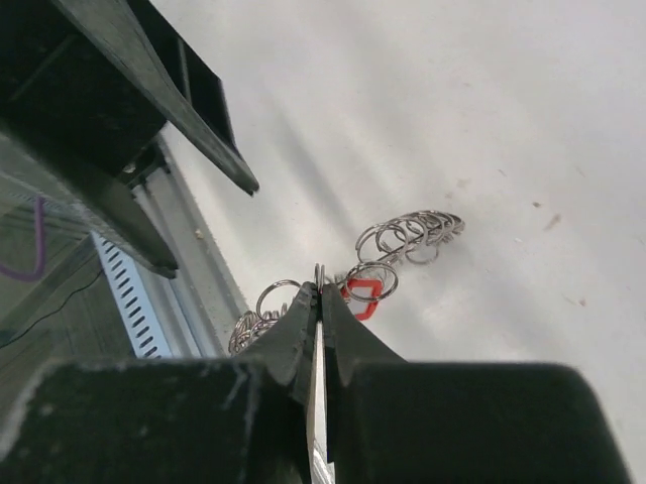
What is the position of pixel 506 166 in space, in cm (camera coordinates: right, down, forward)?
(13.4, -5.7, 28.8)

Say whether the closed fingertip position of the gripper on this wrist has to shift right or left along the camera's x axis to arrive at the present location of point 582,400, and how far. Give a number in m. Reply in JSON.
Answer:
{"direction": "right", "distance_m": 0.023}

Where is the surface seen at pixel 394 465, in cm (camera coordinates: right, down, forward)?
(0.5, 1.6, 2.9)

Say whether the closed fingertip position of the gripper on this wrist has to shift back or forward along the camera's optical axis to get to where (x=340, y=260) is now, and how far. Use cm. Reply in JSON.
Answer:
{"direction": "forward", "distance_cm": 16.9}

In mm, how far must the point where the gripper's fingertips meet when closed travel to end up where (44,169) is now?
102

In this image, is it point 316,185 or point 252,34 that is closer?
point 316,185

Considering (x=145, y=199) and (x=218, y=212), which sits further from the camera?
(x=145, y=199)

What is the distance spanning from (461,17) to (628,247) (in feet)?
0.716

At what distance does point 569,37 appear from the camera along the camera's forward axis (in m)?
0.289

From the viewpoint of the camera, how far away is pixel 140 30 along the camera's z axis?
0.129m

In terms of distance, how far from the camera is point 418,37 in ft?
1.087

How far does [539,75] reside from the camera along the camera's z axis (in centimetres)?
29.1

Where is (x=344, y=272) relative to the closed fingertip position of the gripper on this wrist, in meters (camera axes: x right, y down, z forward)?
(0.018, 0.005, 0.166)

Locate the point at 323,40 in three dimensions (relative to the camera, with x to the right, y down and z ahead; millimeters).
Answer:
(-1, -190, 364)

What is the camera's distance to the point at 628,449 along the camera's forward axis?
0.234 m

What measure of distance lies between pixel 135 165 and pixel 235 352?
0.228 m

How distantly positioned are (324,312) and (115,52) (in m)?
0.105

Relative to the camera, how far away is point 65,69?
14.9 cm

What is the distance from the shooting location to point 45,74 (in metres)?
0.146

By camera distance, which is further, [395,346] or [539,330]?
[395,346]

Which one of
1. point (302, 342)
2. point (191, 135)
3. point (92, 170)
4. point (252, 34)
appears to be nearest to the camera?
point (302, 342)

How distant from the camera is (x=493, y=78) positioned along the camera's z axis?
30.3cm

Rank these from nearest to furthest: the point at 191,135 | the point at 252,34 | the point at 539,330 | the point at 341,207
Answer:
1. the point at 191,135
2. the point at 539,330
3. the point at 341,207
4. the point at 252,34

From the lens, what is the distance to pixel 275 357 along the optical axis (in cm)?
7.9

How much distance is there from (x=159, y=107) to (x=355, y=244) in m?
0.210

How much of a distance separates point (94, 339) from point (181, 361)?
162.7 cm

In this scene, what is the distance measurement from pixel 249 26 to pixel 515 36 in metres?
0.252
